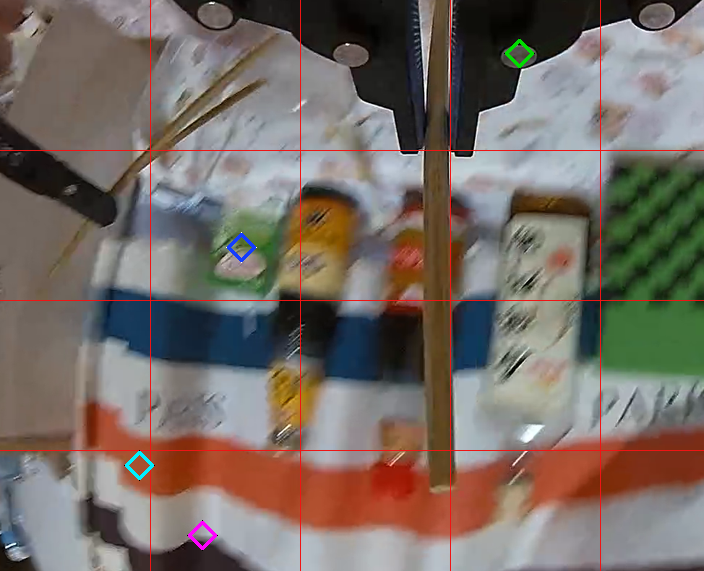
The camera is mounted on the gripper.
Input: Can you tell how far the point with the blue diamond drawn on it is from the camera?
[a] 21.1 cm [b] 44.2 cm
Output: [b] 44.2 cm
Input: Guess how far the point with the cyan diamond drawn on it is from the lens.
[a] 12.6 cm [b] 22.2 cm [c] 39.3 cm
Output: [c] 39.3 cm
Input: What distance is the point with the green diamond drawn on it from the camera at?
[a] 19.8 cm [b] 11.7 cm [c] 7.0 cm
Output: [c] 7.0 cm
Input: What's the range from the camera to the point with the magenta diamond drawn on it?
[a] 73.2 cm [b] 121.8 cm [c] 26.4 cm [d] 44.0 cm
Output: [d] 44.0 cm
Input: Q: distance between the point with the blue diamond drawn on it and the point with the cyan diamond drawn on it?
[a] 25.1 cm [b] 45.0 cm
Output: [a] 25.1 cm
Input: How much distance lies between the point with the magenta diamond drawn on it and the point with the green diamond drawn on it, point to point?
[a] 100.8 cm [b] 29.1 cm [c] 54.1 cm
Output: [c] 54.1 cm
